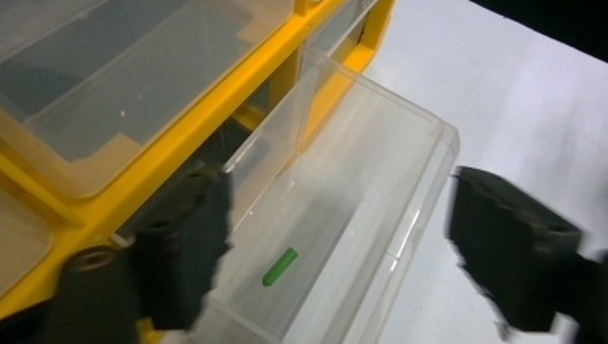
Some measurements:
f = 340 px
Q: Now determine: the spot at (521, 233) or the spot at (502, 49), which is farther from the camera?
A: The spot at (502, 49).
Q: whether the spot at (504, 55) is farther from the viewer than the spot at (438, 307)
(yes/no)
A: Yes.
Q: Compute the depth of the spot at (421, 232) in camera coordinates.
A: 5.1 inches.
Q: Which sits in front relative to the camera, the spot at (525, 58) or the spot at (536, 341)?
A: The spot at (536, 341).
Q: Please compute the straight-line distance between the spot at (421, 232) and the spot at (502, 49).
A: 12.3 inches.
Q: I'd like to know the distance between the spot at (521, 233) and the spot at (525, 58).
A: 14.1 inches.
